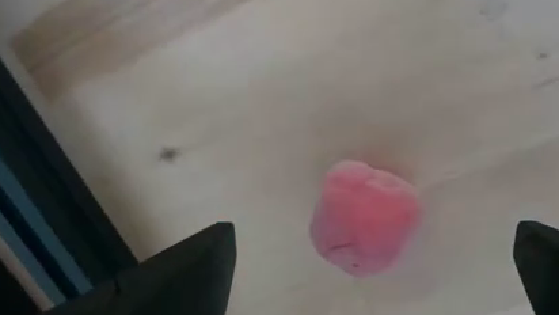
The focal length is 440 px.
which nearer the spot at (255, 3) or the spot at (186, 273) - The spot at (186, 273)
nearer item, the spot at (365, 262) vs the spot at (0, 173) - The spot at (365, 262)
the spot at (238, 182) z distance from camera - 14.4 centimeters
the spot at (331, 78) distance from lens - 12.4 centimeters
